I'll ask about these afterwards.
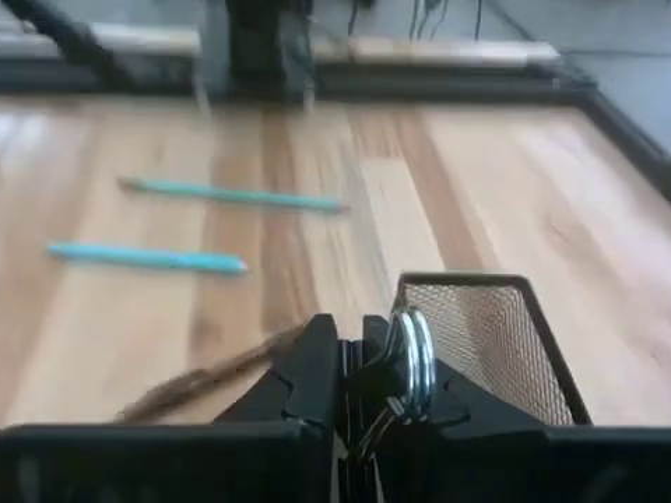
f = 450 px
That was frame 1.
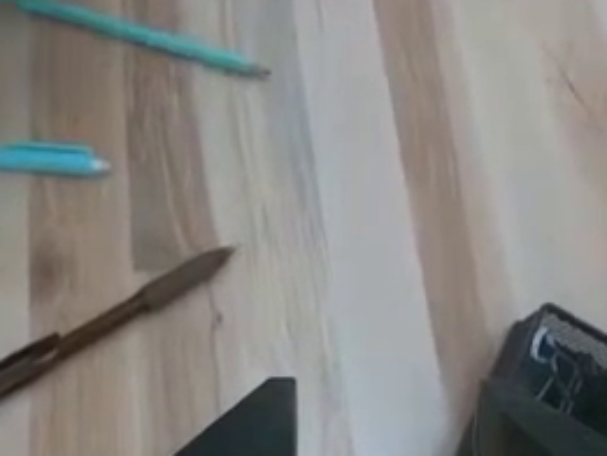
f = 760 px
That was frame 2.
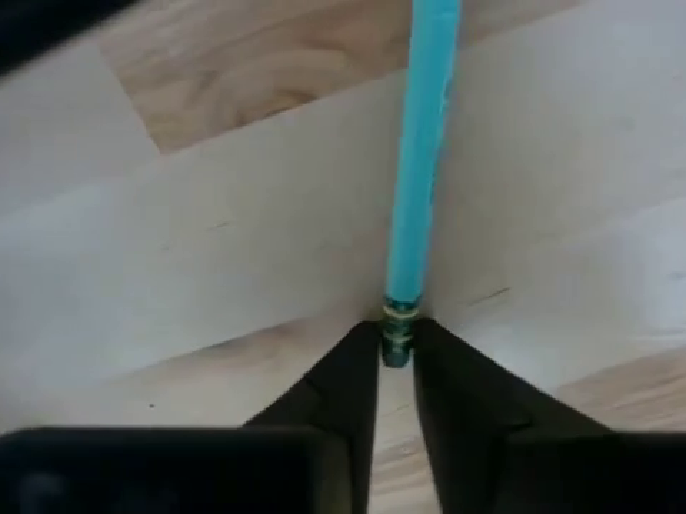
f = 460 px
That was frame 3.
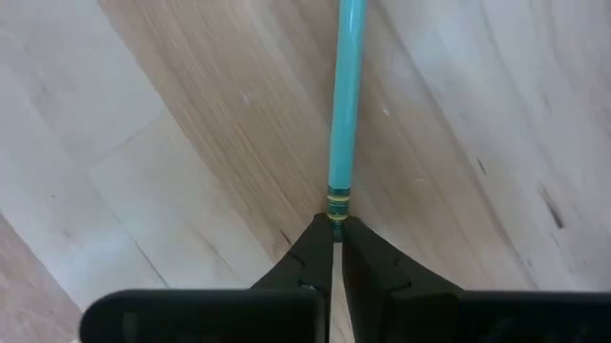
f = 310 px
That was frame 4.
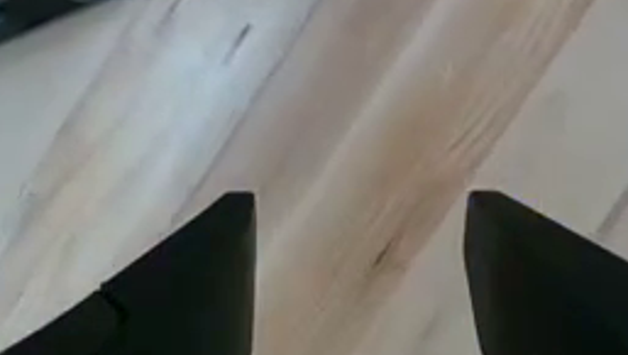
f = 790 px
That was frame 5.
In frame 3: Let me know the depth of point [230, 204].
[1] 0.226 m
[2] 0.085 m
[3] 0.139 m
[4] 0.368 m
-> [2] 0.085 m
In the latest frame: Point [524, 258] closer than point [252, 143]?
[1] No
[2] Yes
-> [2] Yes
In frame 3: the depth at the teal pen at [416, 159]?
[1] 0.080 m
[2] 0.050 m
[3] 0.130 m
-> [1] 0.080 m
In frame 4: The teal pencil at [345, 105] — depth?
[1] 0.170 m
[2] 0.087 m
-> [2] 0.087 m
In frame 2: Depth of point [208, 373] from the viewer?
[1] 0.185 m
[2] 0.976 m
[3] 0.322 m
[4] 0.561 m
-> [3] 0.322 m
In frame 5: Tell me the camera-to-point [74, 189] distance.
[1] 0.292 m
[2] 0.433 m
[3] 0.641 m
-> [1] 0.292 m
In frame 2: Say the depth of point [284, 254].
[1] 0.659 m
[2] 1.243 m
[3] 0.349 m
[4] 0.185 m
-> [3] 0.349 m
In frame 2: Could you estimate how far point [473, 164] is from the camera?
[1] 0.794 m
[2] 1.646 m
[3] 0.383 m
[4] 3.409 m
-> [3] 0.383 m
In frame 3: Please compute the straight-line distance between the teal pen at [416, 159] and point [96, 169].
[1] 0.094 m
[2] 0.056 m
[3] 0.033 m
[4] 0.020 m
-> [2] 0.056 m
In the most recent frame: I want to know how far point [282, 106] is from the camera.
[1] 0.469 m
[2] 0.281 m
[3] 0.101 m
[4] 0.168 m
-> [2] 0.281 m
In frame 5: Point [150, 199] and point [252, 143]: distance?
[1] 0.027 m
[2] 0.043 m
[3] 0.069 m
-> [2] 0.043 m
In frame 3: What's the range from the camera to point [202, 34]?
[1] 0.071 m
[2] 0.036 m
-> [1] 0.071 m
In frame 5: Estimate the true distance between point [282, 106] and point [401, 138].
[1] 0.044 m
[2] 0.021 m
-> [1] 0.044 m
